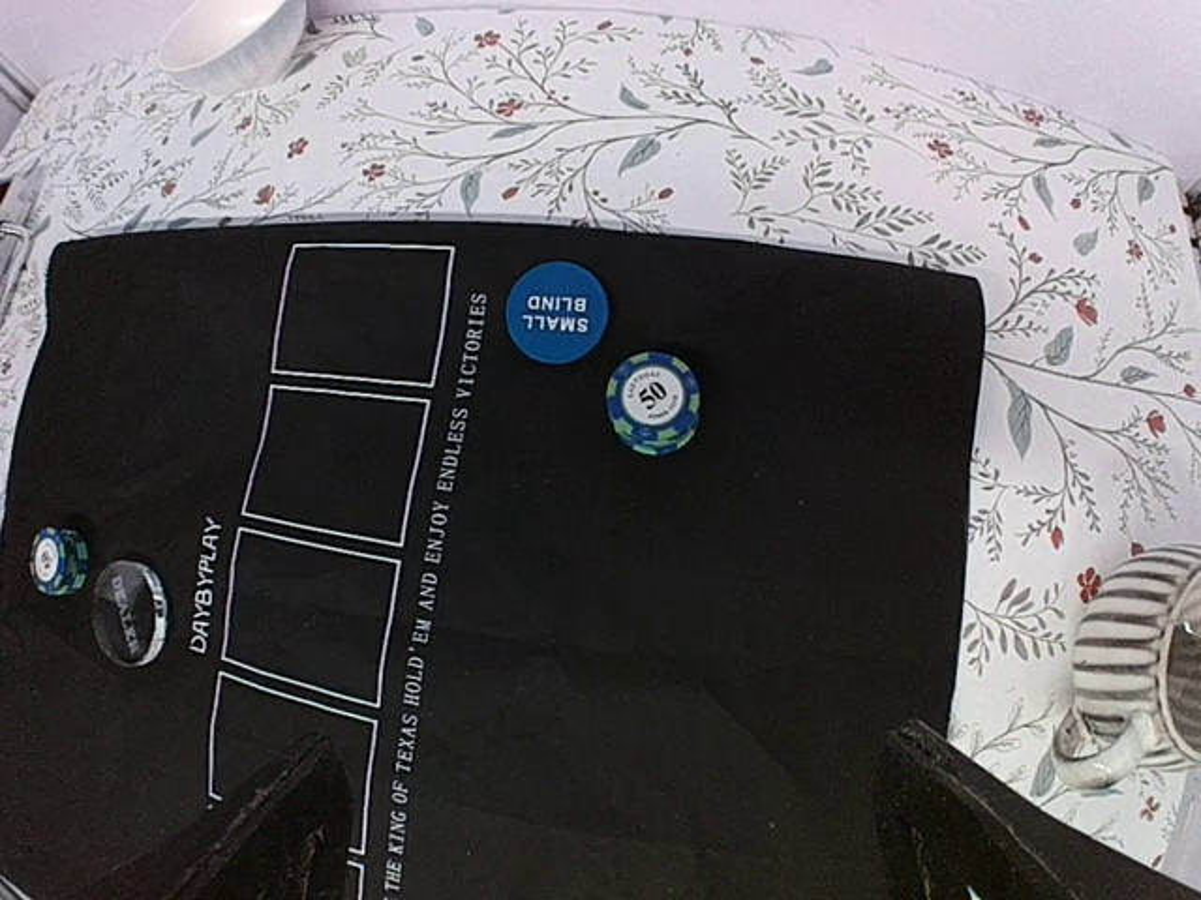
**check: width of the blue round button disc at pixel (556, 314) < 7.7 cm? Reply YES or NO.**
YES

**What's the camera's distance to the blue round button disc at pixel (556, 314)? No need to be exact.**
0.29 m

